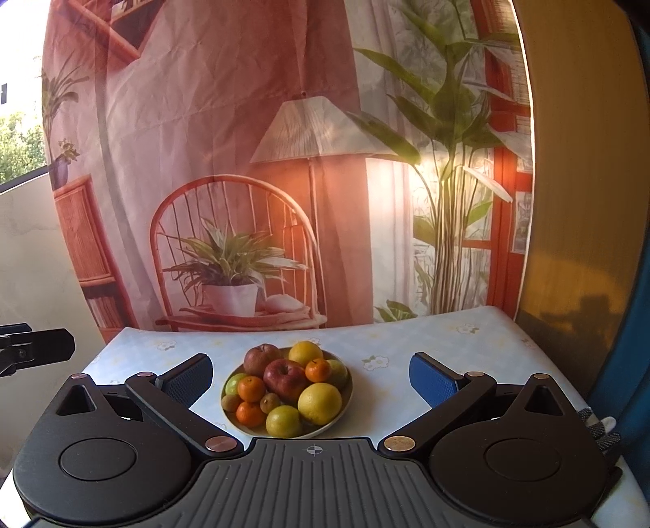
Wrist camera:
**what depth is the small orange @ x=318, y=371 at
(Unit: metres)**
0.395

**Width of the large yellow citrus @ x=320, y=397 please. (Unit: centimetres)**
5.3

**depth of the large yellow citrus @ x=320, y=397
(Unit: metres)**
0.361

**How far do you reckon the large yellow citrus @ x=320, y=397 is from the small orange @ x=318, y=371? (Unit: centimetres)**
4.2

